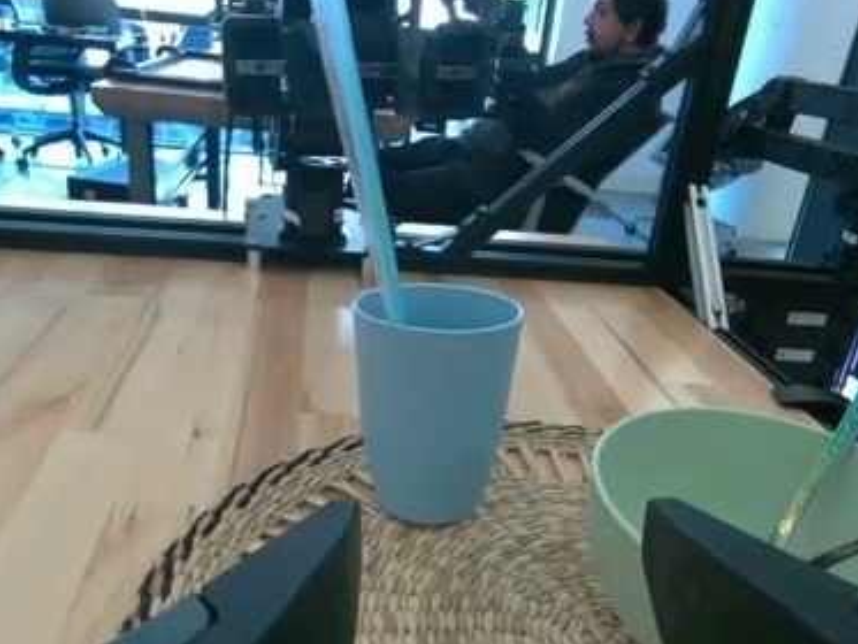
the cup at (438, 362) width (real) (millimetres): 68
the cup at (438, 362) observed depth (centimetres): 32
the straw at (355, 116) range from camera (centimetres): 28
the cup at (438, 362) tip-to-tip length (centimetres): 12
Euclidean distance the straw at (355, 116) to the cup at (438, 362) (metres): 0.10
